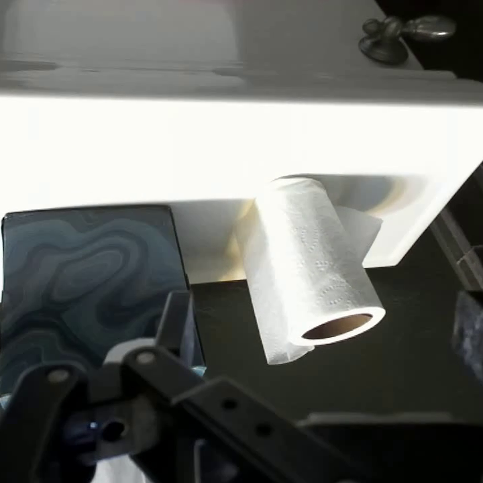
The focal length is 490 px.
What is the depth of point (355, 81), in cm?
32.8
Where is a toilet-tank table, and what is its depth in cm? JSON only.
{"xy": [70, 151], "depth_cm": 30.0}
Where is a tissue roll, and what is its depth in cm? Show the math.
Pixel: (314, 257)
Endpoints: (309, 178), (317, 345)
Apparent size = √((317 - 309)² + (345 - 178)²) = 167 px
True size ≈ 12.1 cm
Distance = focal length · true size / apparent size = 490 · 12.1 / 167 = 35.5 cm
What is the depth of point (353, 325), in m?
0.33
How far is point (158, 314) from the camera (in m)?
0.30
